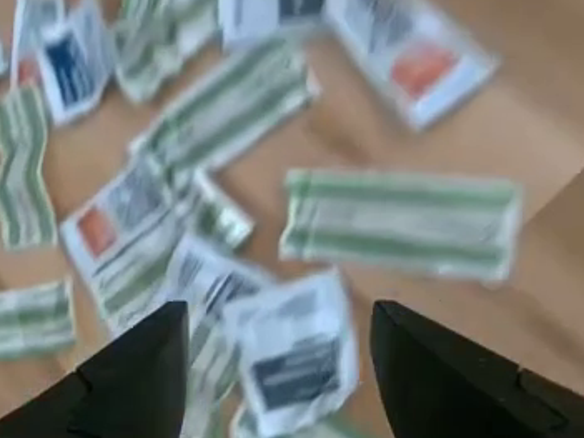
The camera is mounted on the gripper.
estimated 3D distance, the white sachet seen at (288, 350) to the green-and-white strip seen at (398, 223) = 6.5 centimetres
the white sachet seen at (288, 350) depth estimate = 21.4 centimetres
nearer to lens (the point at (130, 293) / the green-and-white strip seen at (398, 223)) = the green-and-white strip seen at (398, 223)
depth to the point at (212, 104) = 23.0 centimetres
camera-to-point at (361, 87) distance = 21.1 centimetres
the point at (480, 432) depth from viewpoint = 7.0 centimetres
